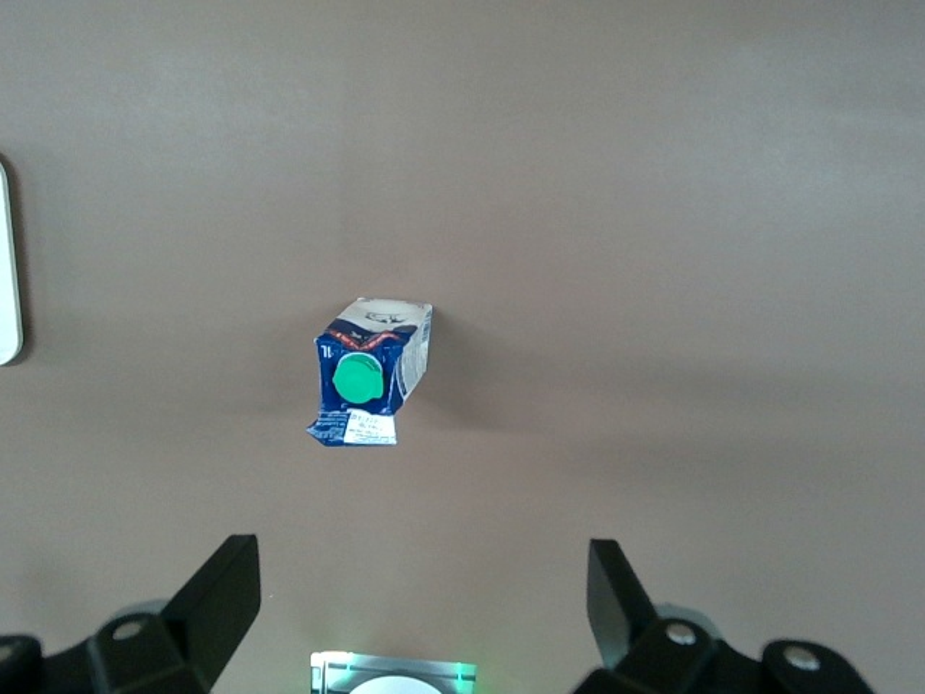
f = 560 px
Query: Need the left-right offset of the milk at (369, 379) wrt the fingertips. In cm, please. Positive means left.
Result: +5
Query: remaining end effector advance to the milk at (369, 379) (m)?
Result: 0.21
